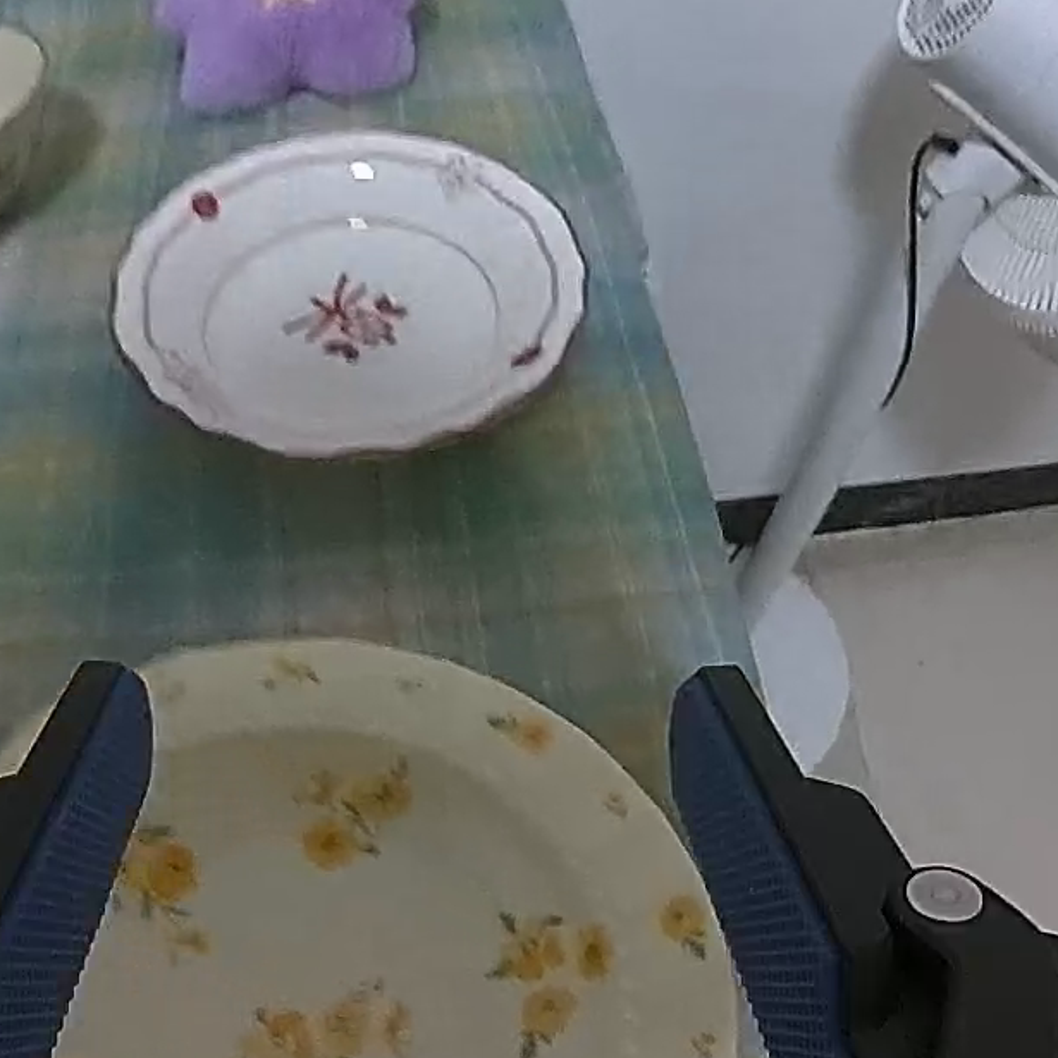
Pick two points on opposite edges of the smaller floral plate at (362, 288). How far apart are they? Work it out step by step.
Real size ≈ 17.4 cm
Edge pixels: (116, 294), (582, 294)
Size in the image = 582 - 116 = 466 px
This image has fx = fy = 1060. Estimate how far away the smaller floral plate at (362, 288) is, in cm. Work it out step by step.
Distance = focal length × real size / size in the image = 1060 × 17.4 / 466 = 39.6 cm
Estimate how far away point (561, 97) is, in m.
0.523
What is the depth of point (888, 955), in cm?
6.9
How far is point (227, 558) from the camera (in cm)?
35.2
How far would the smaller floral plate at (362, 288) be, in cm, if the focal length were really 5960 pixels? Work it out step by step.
Distance = focal length × real size / size in the image = 5960 × 17.4 / 466 = 222.5 cm
